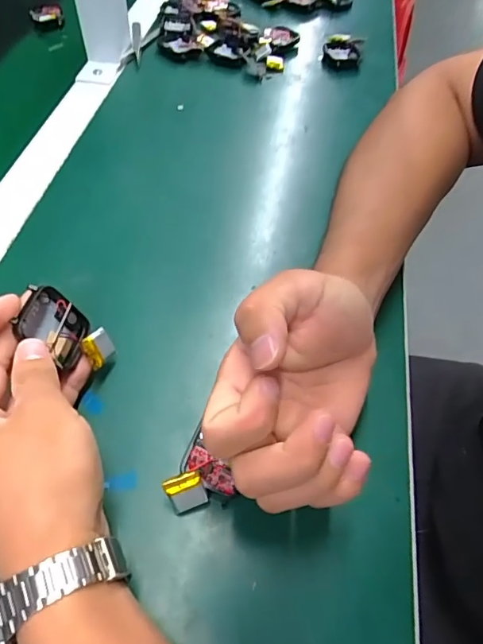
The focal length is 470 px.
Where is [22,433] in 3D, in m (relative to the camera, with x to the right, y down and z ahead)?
(-0.092, 0.047, 0.197)

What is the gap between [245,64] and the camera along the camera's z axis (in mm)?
514

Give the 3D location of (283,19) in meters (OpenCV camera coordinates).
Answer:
(0.052, -0.373, 0.579)

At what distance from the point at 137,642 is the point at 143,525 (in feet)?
0.241

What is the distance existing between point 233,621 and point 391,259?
0.723ft

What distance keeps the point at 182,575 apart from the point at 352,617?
86 millimetres

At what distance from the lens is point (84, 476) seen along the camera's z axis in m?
0.202

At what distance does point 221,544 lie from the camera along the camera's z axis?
246mm

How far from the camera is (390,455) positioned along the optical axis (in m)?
0.276

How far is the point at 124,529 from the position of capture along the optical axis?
0.248 meters

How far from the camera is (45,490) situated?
191 mm

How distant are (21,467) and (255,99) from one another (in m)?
0.435

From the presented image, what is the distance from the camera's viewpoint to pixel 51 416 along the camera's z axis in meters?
0.206

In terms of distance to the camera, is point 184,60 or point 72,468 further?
point 184,60

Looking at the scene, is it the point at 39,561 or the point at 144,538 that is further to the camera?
the point at 144,538

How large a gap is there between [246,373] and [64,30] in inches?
21.74

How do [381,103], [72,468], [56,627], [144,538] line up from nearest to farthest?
[56,627] < [72,468] < [144,538] < [381,103]

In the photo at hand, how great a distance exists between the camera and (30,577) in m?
0.178

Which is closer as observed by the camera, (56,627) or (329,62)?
(56,627)

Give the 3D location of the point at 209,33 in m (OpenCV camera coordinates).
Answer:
(-0.037, -0.330, 0.537)

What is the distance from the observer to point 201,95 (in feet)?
1.553

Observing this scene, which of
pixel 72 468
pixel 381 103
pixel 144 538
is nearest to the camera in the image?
pixel 72 468

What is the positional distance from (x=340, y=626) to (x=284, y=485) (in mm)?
89
